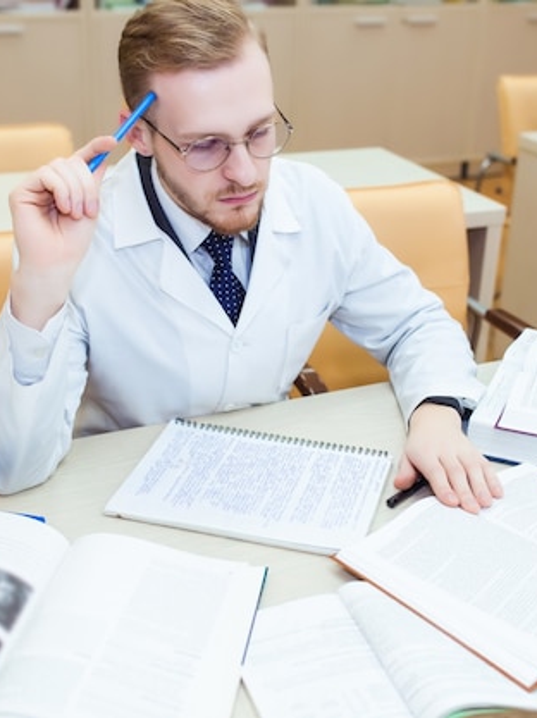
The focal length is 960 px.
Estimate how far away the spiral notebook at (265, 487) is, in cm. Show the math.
Edges: (131, 470), (377, 508)
True span ~ 28.3 cm
Apparent span = sqrt((377 - 131)**2 + (508 - 470)**2) = 249 px
Depth = focal length * true span / apparent span = 960 * 28.3 / 249 = 109.1 cm
